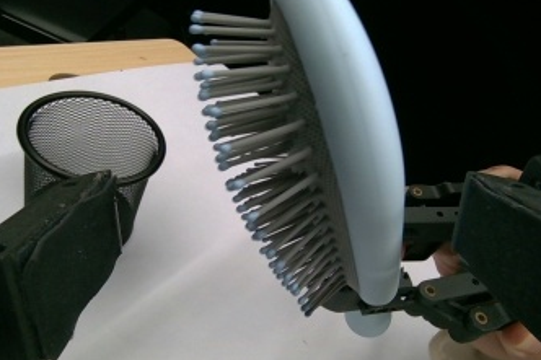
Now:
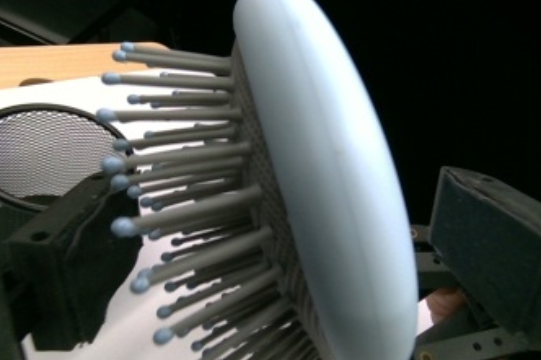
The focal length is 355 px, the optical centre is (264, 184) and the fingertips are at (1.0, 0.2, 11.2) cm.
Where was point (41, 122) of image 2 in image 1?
[79, 108]
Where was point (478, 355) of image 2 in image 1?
[475, 288]
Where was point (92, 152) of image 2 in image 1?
[123, 138]
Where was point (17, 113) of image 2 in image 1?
[59, 99]
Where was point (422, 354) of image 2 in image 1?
[427, 287]
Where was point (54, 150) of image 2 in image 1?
[89, 135]
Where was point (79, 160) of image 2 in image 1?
[111, 145]
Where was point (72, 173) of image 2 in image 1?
[104, 157]
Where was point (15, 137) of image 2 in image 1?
[57, 121]
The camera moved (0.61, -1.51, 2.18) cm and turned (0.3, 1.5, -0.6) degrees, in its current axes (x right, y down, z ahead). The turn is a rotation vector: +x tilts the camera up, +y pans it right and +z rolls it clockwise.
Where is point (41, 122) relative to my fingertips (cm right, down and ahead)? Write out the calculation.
Same point in image 1: (79, 108)
Lens distortion: small
Without the rotation = (79, 108) rotated by (-0.3, -1.5, 0.6) degrees = (68, 107)
Parallax in x = 68 - 41 = 27 px
Pixels from centre = 68 - 264 = -196 px
Depth = (focal length * move right - pixels from centre * move ahead) / parallax = (355 * 0.61 - (-196) * 2.18) / 27 = (216.55 - (-427.28)) / 27 = 643.83 / 27 = 23.8 cm
Right of the camera = (x - centre x) * depth / focal length = (41 - 264) * 23.8 / 355 = -15.0 cm
Down from the camera = (y - centre y) * depth / focal length = (122 - 184) * 23.8 / 355 = -4.2 cm
Offset = (right, down, depth) - fingertips = (-15.0, -4.2, 23.8) - (1.0, 0.2, 11.2) = (-16.0, -4.4, 12.6) cm
Would closing now pinch that exact spot? no
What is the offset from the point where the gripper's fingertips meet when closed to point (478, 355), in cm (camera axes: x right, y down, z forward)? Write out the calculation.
Same point in image 1: (475, 288)
Lens distortion: small
Without the rotation = (475, 288) rotated by (-0.3, -1.5, 0.6) degrees = (462, 291)
Parallax in y = 291 - 355 = -64 px
Pixels from centre = 291 - 184 = 107 px
Depth = (focal length * move down - pixels from centre * move ahead) / parallax = (355 * (-1.51) - 107 * 2.18) / (-64) = (-536.05 - 233.26) / (-64) = -769.31 / (-64) = 12.0 cm
Right of the camera = (x - centre x) * depth / focal length = (478 - 264) * 12.0 / 355 = 7.2 cm
Down from the camera = (y - centre y) * depth / focal length = (355 - 184) * 12.0 / 355 = 5.8 cm
Offset = (right, down, depth) - fingertips = (7.2, 5.8, 12.0) - (1.0, 0.2, 11.2) = (6.2, 5.6, 0.8) cm
Would closing now pinch that exact spot? no
